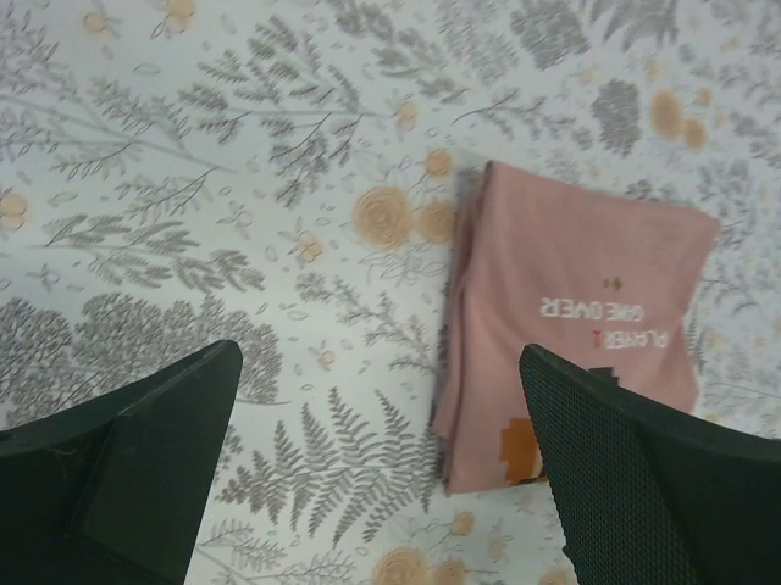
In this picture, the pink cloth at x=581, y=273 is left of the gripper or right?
Right.
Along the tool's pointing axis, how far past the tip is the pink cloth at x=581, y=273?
14.5 cm.
